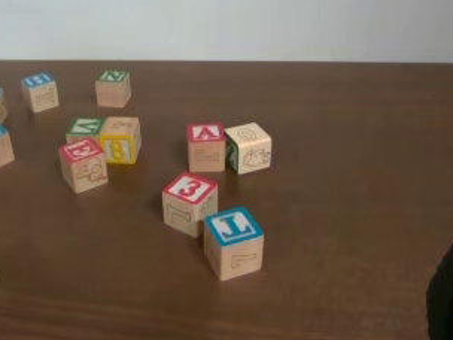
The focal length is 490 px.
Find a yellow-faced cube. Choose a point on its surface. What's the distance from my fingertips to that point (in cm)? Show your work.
Where the fingertips would meet: pixel (155, 297), depth ~ 9.5 cm
Yellow-faced cube: pixel (119, 140), depth ~ 42.0 cm
Forward = object depth - fingertip depth = 42.0 - 9.5 = 32.5 cm
Right of the fingertips ~ -3.2 cm
Down from the fingertips ~ -1.6 cm
Distance = sqrt(forward**2 + right**2 + down**2) = sqrt(32.5**2 + (-3.2)**2 + (-1.6)**2) = 32.7 cm
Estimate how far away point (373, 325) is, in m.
0.277
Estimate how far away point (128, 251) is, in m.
0.339
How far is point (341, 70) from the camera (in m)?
0.579
